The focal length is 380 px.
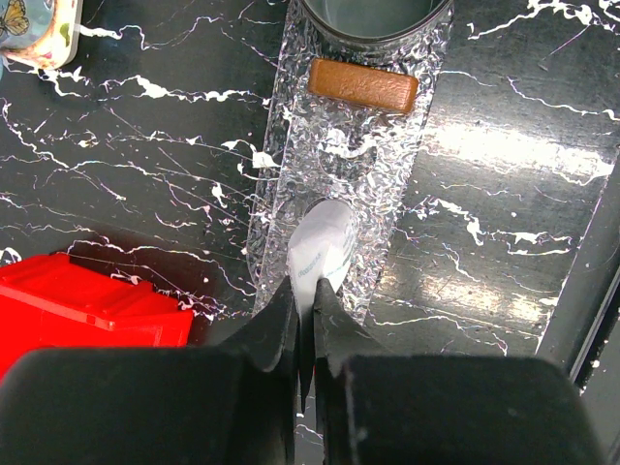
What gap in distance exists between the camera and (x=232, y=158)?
31.3 cm

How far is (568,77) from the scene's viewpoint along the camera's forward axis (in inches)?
10.12

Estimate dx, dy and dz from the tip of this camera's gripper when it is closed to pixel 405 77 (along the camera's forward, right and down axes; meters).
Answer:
(0.050, 0.052, -0.104)

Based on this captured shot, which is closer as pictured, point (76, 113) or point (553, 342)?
point (553, 342)

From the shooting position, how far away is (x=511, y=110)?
0.27 meters

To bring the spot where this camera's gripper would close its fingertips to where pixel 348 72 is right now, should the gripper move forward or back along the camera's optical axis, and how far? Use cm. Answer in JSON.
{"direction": "forward", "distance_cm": 5.4}

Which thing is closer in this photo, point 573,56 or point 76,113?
point 573,56

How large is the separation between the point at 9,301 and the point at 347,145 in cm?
33.4

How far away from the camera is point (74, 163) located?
34.0 centimetres

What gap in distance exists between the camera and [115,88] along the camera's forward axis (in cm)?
31.6

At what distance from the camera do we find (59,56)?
31.2 cm

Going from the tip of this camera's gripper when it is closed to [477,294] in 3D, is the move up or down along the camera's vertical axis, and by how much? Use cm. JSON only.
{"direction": "down", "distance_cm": 2.8}

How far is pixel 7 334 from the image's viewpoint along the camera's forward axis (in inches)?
13.83

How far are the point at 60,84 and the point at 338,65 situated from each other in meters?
0.27

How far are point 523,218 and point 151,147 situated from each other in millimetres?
307

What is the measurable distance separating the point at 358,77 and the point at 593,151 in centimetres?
18.8

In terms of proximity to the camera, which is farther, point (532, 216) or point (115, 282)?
point (115, 282)

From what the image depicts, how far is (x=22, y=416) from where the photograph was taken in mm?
31

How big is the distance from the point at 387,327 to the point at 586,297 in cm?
15.8

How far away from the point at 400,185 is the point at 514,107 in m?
0.10

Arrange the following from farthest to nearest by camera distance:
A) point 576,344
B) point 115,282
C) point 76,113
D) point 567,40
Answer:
point 115,282, point 76,113, point 576,344, point 567,40

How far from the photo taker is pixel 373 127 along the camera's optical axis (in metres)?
0.28

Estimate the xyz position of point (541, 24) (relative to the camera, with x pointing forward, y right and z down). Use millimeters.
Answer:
(252, 155, -143)

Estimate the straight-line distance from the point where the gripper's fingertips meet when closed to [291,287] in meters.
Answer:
0.02

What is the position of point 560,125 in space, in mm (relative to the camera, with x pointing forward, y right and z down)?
(265, 177, -79)

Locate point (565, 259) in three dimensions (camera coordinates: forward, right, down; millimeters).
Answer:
(287, 195, 18)

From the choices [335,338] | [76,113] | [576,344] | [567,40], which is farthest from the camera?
[76,113]
